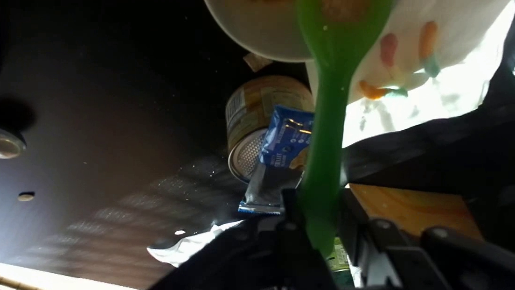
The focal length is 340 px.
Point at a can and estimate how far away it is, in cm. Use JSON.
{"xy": [270, 91], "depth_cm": 27.8}
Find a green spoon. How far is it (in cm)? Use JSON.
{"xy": [340, 39], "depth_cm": 14.6}
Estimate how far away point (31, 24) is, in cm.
24.1
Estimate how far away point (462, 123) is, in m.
0.37
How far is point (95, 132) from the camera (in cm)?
33.3
